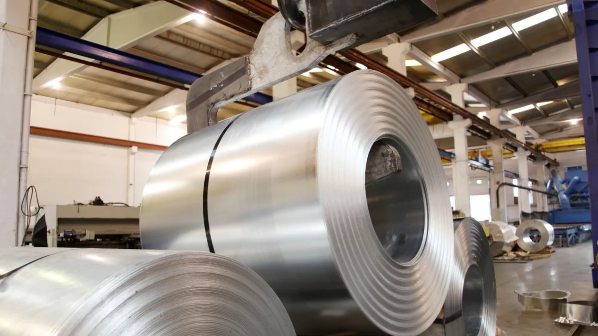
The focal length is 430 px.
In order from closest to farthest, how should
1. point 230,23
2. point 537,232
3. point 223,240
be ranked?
point 223,240 < point 230,23 < point 537,232

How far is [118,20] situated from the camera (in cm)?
600

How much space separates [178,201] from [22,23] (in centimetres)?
287

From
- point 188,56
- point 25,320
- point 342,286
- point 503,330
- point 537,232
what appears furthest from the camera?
point 537,232

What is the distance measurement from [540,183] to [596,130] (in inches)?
601

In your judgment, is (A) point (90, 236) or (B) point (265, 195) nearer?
(B) point (265, 195)

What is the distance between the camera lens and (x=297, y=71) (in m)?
1.28

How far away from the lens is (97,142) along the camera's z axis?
9.99 metres

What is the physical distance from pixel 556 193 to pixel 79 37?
43.6ft

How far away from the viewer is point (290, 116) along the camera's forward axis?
1.03 metres

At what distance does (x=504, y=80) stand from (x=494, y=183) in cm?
364

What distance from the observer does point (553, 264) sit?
21.8ft

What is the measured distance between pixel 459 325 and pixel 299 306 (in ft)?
2.54

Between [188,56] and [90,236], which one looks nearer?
[90,236]

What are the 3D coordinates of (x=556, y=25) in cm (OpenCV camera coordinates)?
(453, -250, 748)

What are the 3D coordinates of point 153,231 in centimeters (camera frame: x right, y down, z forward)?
(-47, 21, 138)

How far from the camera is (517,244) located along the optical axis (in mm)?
8797

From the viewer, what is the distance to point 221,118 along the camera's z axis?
1110cm

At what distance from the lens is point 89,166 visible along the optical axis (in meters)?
9.85

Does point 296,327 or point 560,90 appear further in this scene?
point 560,90

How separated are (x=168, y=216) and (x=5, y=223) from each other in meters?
2.47

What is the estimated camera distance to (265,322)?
0.72m

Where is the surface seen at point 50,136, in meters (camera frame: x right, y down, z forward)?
(-5.44, -0.69, 9.30)
